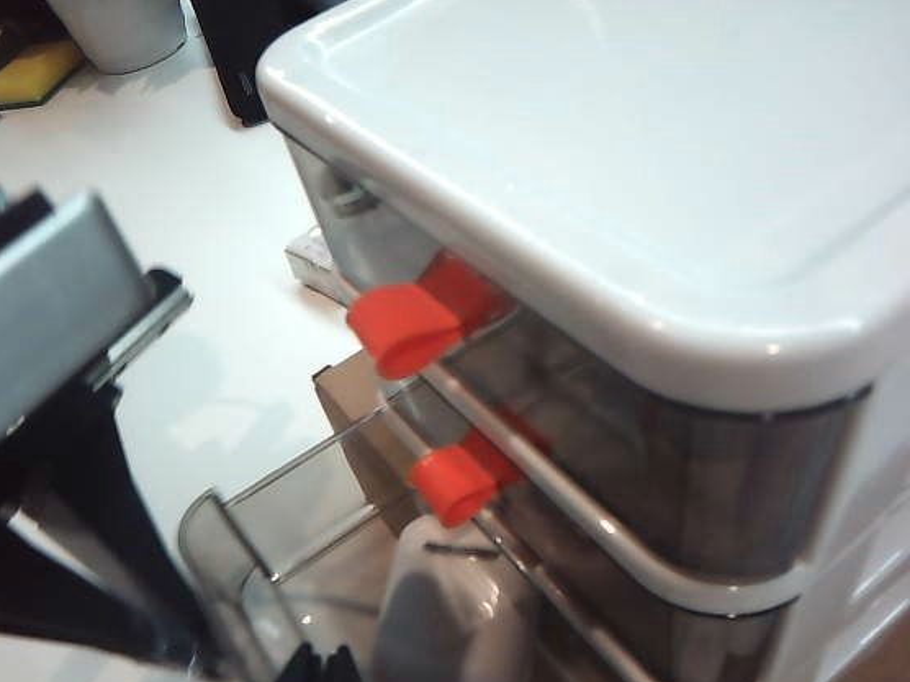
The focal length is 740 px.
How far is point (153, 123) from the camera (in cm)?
76.0
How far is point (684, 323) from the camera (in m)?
0.083
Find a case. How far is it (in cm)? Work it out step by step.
Position in the image: (457, 635)
Edges: (381, 605), (535, 638)
Size in the image = sqrt((535 - 381)**2 + (638 - 605)**2) = 157 px
True size ~ 4.4 cm
Distance from the camera = focal length * true size / size in the image = 740 * 4.4 / 157 = 20.7 cm
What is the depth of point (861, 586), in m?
0.154
